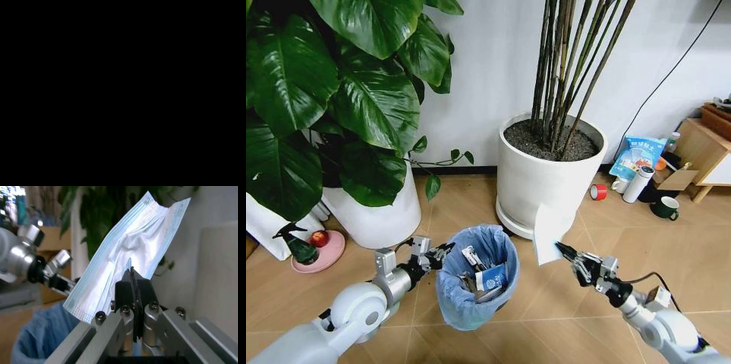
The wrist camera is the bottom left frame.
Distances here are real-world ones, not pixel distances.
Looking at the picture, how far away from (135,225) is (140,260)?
0.151 ft

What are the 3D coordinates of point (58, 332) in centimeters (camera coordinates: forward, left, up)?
(30.7, 15.3, -11.0)

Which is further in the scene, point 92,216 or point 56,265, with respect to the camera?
point 92,216

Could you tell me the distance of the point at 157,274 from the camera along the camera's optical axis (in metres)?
1.032

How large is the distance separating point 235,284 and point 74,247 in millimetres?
1092

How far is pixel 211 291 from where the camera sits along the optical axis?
30.5cm

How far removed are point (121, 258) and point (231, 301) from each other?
0.261 metres

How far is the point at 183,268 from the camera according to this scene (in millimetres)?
861

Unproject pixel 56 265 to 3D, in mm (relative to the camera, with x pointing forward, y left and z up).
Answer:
(369, 190, 24)

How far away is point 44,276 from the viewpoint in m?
0.363

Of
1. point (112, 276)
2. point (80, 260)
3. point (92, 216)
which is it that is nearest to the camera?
point (112, 276)

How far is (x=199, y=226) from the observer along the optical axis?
0.752 metres

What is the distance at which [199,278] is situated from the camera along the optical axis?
0.355 metres

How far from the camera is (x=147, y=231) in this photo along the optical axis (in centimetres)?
18.0

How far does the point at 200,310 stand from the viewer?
347 mm

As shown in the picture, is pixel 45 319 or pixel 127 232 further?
pixel 45 319

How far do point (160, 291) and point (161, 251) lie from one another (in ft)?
3.046

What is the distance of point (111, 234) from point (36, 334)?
25.5cm

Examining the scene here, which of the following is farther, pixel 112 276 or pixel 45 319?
pixel 45 319

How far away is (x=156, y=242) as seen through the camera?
0.570 ft

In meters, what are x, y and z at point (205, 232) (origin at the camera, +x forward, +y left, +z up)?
(0.338, -0.247, 0.092)

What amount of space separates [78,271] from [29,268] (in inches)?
31.01

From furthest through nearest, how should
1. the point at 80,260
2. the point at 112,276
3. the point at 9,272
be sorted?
the point at 80,260, the point at 9,272, the point at 112,276
